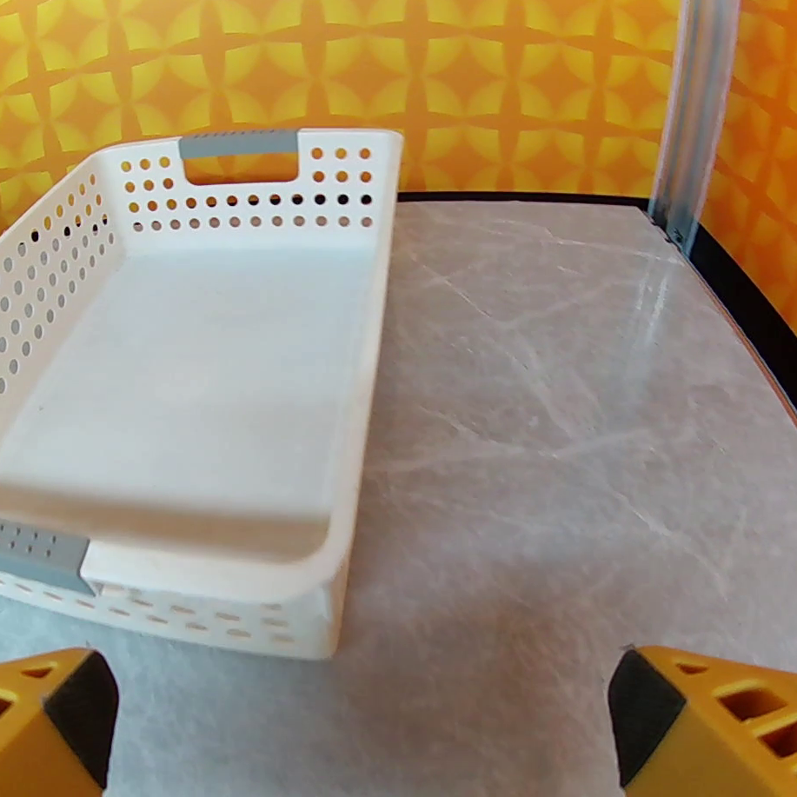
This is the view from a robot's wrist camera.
Work out how far the gripper fingertips are from the white basket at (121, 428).
(A) 22 cm
(B) 31 cm
-> A
